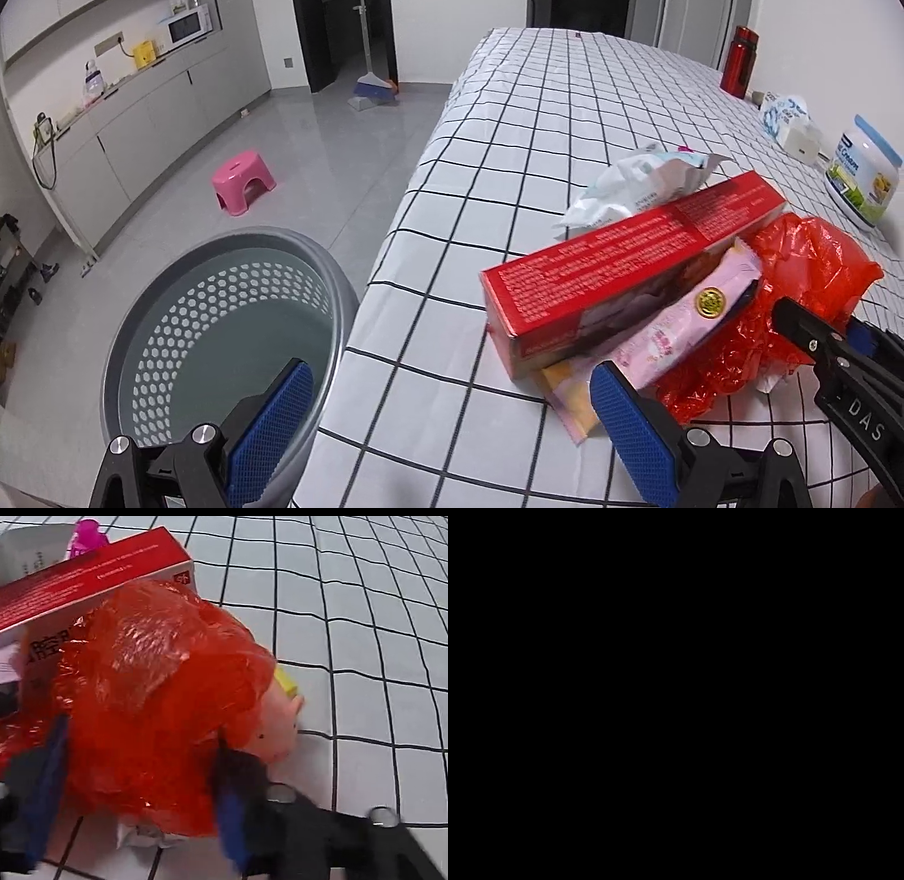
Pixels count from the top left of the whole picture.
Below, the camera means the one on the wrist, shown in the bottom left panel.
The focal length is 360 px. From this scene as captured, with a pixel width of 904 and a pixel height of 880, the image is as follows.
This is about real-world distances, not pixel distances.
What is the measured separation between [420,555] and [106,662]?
1.189ft

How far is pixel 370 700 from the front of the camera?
0.21 m

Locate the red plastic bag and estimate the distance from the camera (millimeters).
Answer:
(163, 688), 96 millimeters

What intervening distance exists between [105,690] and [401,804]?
0.526ft

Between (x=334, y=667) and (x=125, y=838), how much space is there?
0.16m

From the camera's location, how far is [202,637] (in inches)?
3.93

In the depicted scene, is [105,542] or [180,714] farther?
[105,542]

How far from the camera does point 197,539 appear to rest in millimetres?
296

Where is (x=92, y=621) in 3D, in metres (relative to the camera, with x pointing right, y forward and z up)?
(-0.046, 0.118, 0.026)

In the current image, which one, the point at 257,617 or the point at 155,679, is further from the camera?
the point at 257,617

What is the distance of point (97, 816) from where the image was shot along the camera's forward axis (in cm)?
15.3

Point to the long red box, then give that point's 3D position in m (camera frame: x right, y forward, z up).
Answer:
(15, 622), at (-0.082, 0.124, 0.029)

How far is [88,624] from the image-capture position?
4.64 inches

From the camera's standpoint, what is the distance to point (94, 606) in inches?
5.26

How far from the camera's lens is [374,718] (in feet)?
0.66

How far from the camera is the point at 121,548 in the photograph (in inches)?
5.79

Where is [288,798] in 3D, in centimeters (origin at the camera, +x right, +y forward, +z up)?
(1.6, 8.5, -2.4)

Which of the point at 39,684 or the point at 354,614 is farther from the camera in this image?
the point at 354,614
